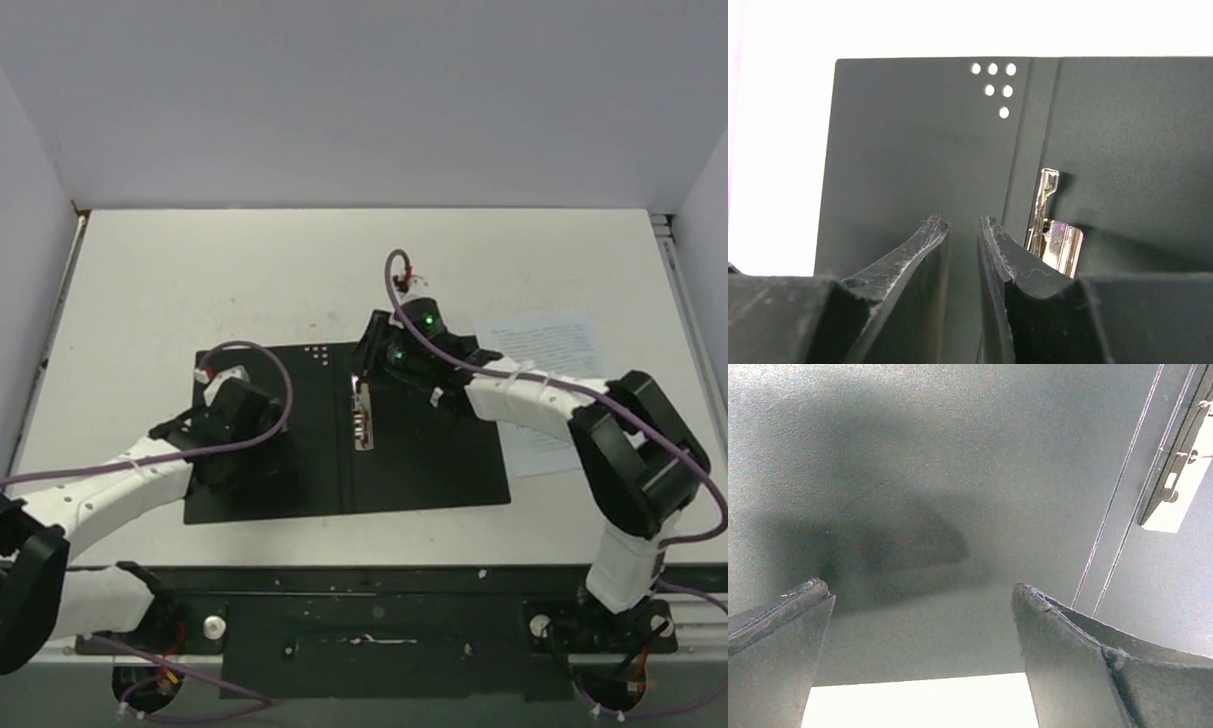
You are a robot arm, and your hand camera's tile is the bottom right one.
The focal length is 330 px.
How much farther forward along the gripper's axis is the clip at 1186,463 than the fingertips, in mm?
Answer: Approx. 72 millimeters.
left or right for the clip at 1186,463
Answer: Going by the photo, right.
